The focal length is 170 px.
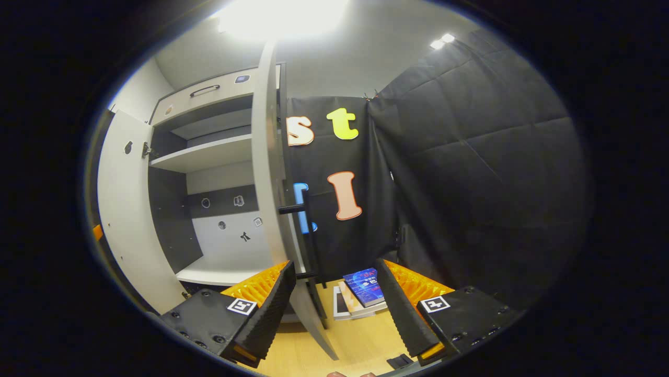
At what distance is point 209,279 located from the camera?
0.40m

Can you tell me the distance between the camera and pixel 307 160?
950 mm

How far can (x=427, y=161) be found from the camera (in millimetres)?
709

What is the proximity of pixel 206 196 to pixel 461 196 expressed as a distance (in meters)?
1.06

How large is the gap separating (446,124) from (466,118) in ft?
0.38

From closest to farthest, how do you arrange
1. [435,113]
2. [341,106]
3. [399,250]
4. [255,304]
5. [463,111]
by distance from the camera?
[255,304]
[463,111]
[435,113]
[399,250]
[341,106]

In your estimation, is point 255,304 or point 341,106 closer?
point 255,304

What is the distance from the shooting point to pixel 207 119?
0.40 meters

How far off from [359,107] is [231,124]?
3.138 feet

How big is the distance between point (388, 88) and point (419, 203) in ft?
2.78

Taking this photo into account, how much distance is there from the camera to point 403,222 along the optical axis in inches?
37.85

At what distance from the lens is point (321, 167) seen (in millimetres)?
975

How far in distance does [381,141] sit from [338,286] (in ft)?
3.32

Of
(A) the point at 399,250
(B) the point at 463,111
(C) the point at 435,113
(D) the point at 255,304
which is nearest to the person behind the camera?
(D) the point at 255,304

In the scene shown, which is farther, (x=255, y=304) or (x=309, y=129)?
(x=309, y=129)

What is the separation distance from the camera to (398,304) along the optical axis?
7.9 cm

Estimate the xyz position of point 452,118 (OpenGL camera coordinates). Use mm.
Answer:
(486, 349, -516)

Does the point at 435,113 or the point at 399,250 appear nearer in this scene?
the point at 435,113

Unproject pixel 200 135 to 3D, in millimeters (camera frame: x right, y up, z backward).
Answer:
(-541, 254, -469)

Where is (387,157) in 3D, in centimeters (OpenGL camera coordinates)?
(32.5, 25.0, -101.1)

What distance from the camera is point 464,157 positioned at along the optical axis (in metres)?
0.51

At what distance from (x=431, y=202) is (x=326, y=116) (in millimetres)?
896

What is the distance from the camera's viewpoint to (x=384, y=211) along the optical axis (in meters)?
1.01
